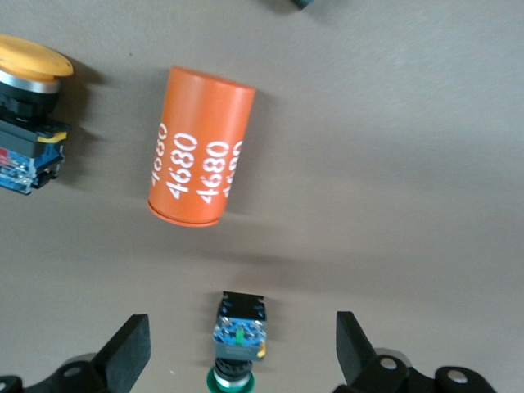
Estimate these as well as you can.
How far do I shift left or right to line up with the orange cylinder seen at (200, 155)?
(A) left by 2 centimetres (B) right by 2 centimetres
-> (A)
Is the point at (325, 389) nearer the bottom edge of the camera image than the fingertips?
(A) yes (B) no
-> (A)
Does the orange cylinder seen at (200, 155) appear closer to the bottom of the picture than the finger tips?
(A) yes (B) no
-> (B)
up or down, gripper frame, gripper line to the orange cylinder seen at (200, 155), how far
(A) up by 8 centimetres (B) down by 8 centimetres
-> (A)
